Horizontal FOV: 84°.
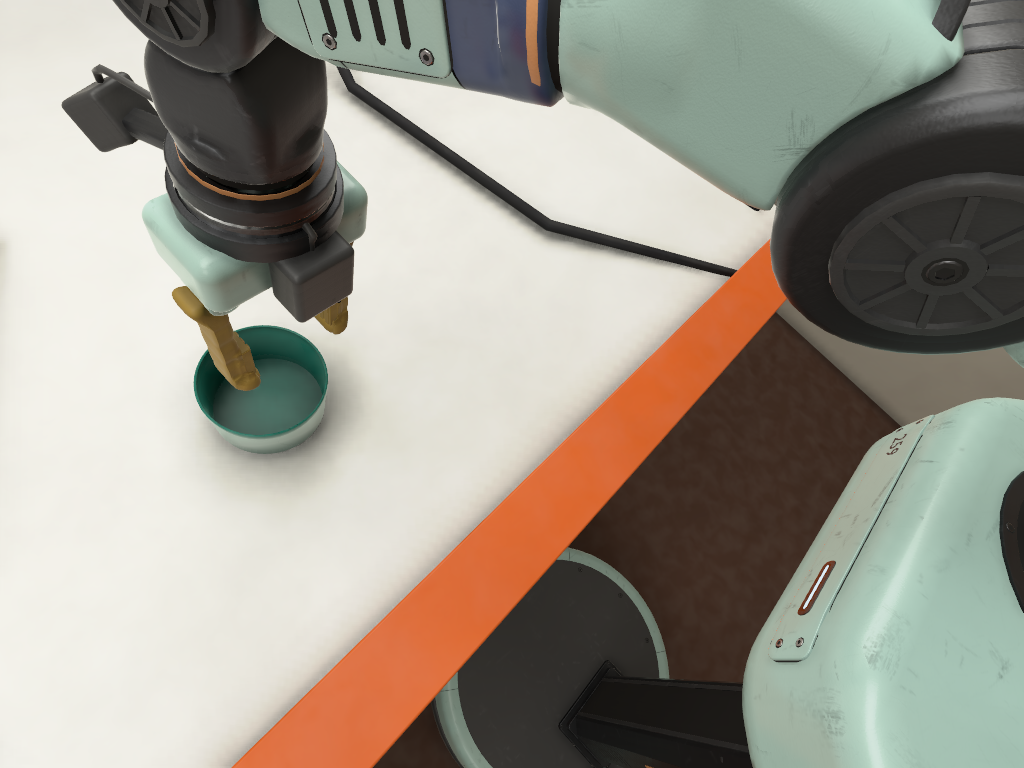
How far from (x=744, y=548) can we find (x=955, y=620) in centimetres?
128.6

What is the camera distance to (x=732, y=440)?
1543 mm

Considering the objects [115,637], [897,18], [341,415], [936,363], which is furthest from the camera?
[936,363]

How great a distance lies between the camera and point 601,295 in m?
0.584

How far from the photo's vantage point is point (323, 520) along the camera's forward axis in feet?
1.377

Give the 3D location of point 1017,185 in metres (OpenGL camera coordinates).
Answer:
(0.093, 0.037, -0.105)

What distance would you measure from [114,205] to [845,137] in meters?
0.555

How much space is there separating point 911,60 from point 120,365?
492 mm

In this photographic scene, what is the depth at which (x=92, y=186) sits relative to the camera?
0.484 m

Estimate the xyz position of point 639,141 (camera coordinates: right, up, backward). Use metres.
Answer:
(0.158, 0.301, -0.707)

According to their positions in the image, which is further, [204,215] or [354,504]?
[354,504]

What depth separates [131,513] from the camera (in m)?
0.389

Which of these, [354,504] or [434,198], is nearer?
[354,504]

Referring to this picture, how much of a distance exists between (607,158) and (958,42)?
1.987ft

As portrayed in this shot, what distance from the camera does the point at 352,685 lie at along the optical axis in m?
0.362

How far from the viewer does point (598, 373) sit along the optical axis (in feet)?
1.777

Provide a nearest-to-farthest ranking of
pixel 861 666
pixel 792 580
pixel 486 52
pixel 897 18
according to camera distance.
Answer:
1. pixel 897 18
2. pixel 486 52
3. pixel 861 666
4. pixel 792 580

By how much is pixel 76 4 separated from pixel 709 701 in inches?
39.76

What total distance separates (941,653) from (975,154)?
0.671 ft

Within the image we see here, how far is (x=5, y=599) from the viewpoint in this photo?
1.152 feet

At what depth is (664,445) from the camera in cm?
147.8

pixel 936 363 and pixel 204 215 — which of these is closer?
pixel 204 215

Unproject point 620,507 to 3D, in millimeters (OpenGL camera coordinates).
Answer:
(261, -297, -1370)
